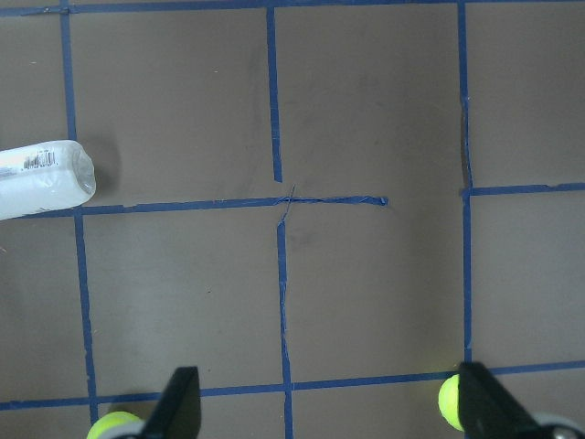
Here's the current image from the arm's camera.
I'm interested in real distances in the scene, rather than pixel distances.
distance from the spot at pixel (555, 291) to the spot at pixel (240, 407) is roughly 0.437 m
From the viewpoint of this photo, the spot at pixel (96, 301) is 0.524 m away.
The spot at pixel (380, 240) appears at a camera distance of 0.538 m.
In this image, the depth of the spot at pixel (369, 24) is roughly 0.517 m.
